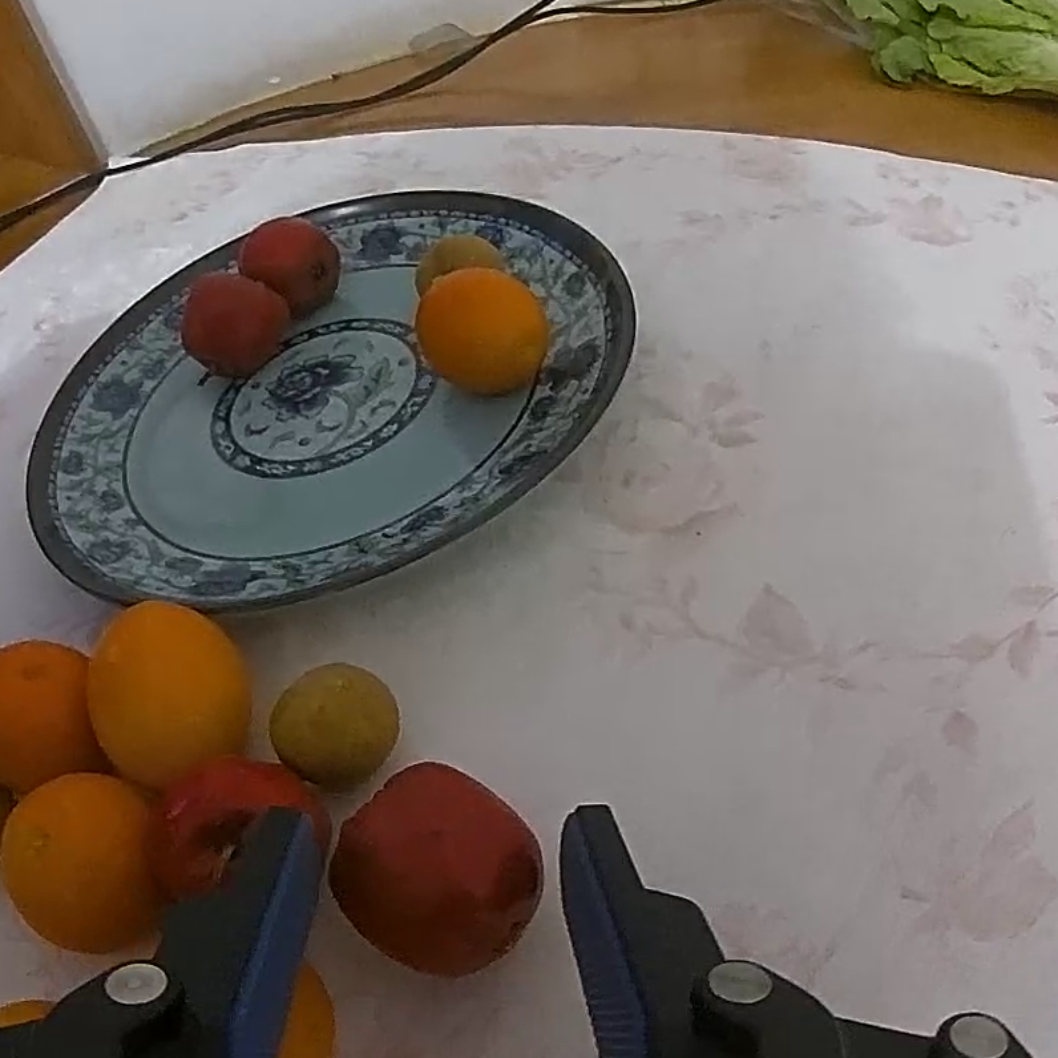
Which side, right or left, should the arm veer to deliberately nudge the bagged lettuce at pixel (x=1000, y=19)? right
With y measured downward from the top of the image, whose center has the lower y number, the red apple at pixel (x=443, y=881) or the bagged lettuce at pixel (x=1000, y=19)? the bagged lettuce
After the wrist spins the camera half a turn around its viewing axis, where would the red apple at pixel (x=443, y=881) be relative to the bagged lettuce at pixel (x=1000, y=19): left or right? right
